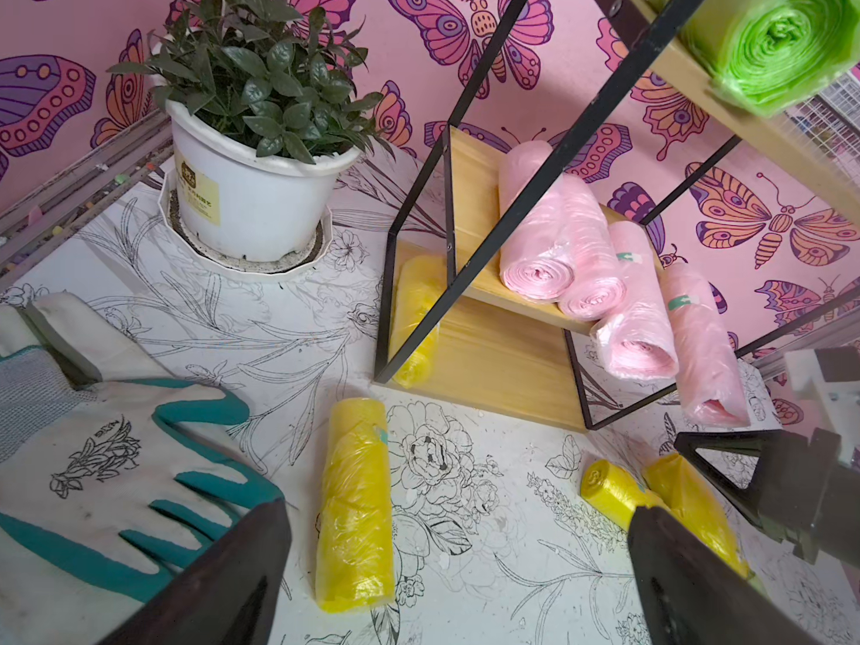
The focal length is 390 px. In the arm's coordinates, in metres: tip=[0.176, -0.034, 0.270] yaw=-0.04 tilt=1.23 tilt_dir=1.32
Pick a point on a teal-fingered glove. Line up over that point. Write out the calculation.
Teal-fingered glove: pixel (81, 467)
Spot straight below the gripper: (268, 613)
Error right in the image ≈ -0.134 m
Error up in the image ≈ 0.063 m
Image right, in the arm's axes = (cos(yaw), sin(yaw)) = (cos(-0.04), sin(-0.04)) = (0.999, -0.040)
Image up, in the arm's axes = (-sin(yaw), cos(yaw)) = (0.040, 0.999)
Move = error right × image right + error up × image up = -0.134 × (0.999, -0.040) + 0.063 × (0.040, 0.999) = (-0.131, 0.068) m
Goal = tip + move = (0.176, -0.034) + (-0.131, 0.068) = (0.045, 0.034) m
Distance to move = √((-0.131)² + 0.068²) = 0.148 m
Already lined up (within 0.02 m)? 0.148 ≥ 0.02, so no
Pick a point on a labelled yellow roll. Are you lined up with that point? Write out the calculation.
Labelled yellow roll: pixel (612, 490)
Spot straight below the gripper: (268, 613)
Error right in the image ≈ 0.315 m
Error up in the image ≈ 0.109 m
Image right, in the arm's axes = (cos(yaw), sin(yaw)) = (cos(-0.04), sin(-0.04)) = (0.999, -0.040)
Image up, in the arm's axes = (-sin(yaw), cos(yaw)) = (0.040, 0.999)
Move = error right × image right + error up × image up = 0.315 × (0.999, -0.040) + 0.109 × (0.040, 0.999) = (0.319, 0.096) m
Goal = tip + move = (0.176, -0.034) + (0.319, 0.096) = (0.495, 0.062) m
Distance to move = √(0.319² + 0.096²) = 0.333 m
Lined up (within 0.02 m)? 0.333 ≥ 0.02, so no
